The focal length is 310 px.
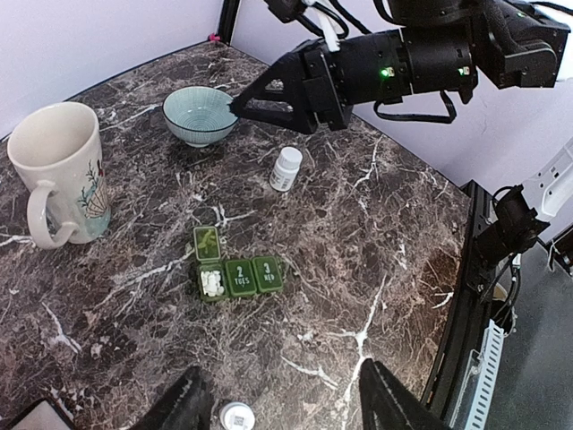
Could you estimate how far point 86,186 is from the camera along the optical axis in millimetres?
246

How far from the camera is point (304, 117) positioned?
0.779 feet

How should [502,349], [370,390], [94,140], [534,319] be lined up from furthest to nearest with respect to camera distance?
[534,319] → [502,349] → [94,140] → [370,390]

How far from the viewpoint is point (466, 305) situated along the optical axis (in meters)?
0.402

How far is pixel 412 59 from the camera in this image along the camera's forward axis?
0.189m

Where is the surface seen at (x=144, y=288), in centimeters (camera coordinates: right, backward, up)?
(-14.4, -30.2, -7.8)

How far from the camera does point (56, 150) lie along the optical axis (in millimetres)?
261

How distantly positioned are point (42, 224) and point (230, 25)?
71.7cm

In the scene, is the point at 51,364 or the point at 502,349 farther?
the point at 502,349

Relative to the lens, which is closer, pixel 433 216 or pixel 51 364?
pixel 51 364

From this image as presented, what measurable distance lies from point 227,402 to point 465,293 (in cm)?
38.2

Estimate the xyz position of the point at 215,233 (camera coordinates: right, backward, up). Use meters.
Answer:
(-0.071, -0.338, -0.019)

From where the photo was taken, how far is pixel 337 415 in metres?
0.275

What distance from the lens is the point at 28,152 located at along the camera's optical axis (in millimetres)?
222

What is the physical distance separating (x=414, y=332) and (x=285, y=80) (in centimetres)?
33.5

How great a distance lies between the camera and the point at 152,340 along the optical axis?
273 mm

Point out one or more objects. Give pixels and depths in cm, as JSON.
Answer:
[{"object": "pill box", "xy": [237, 275], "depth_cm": 31.5}]

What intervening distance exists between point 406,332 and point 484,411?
181 millimetres
